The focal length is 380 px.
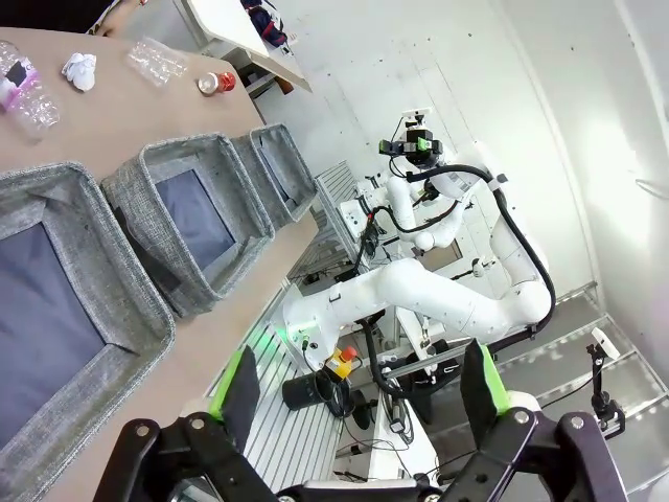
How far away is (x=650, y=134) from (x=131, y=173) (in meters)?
2.453

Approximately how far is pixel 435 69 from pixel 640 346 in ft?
10.156

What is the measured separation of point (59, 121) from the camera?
0.384m

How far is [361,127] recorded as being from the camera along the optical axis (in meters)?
3.335

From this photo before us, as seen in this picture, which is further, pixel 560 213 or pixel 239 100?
pixel 560 213

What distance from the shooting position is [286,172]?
1.026m

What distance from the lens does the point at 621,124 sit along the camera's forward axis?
6.118 feet

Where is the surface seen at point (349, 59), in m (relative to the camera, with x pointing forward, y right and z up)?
(3.141, 0.100, 1.798)

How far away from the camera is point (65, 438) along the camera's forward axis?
0.803ft

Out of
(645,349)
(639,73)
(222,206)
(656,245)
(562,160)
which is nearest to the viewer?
(222,206)

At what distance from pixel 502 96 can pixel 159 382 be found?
137.53 inches

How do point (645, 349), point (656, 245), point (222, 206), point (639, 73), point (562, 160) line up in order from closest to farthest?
point (222, 206)
point (639, 73)
point (656, 245)
point (645, 349)
point (562, 160)

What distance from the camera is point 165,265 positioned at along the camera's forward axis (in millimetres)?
440

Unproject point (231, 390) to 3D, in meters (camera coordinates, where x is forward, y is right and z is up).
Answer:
(0.112, -0.034, -0.042)

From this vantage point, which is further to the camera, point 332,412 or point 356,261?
point 356,261

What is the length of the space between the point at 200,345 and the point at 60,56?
1.602 feet

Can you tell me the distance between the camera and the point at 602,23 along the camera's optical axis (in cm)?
150.6

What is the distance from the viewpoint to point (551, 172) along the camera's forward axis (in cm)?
313.3

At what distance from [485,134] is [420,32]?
1096mm

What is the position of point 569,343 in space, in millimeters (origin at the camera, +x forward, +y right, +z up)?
(3018, 2138, -803)

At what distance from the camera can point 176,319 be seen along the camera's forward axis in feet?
1.585

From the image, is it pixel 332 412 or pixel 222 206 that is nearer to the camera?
pixel 222 206

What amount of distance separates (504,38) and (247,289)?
339.5 cm
